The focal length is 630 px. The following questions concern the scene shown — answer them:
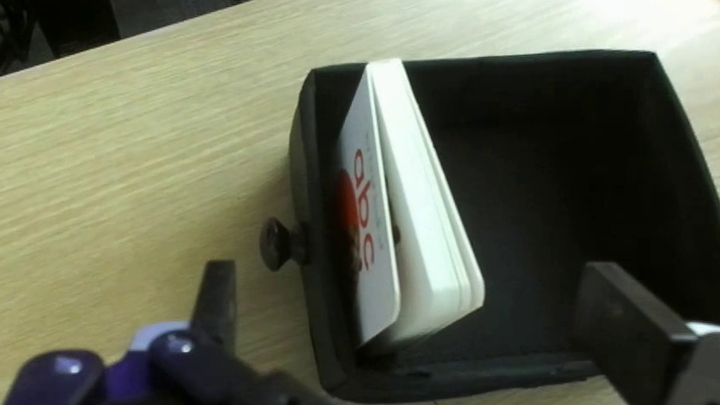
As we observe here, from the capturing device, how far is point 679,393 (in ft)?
0.328

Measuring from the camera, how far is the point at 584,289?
164 millimetres

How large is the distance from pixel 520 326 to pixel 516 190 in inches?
2.73

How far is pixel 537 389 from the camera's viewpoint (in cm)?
29.7

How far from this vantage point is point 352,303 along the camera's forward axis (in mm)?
248

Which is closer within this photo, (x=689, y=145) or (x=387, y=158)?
(x=387, y=158)

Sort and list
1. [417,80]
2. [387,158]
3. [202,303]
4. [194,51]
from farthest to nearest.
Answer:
[194,51] > [417,80] > [387,158] > [202,303]

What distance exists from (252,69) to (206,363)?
251 mm

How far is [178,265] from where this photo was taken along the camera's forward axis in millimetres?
288

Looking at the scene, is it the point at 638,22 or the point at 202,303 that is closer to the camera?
the point at 202,303

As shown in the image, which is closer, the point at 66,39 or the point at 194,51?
the point at 194,51

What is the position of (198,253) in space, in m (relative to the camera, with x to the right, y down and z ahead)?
(-0.076, 0.024, 0.291)

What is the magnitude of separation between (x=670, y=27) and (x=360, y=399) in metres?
0.293

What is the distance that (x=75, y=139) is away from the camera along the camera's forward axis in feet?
0.993

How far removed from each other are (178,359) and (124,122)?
23.2 cm

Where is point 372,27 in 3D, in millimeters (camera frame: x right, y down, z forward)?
(6, -98, 357)

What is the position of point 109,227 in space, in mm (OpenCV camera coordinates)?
(-119, 12, 289)

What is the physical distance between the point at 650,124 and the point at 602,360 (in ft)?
0.601

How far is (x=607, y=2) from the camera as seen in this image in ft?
1.279

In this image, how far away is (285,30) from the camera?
347mm

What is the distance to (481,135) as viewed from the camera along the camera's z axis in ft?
1.097

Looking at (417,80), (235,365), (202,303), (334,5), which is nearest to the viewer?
(235,365)
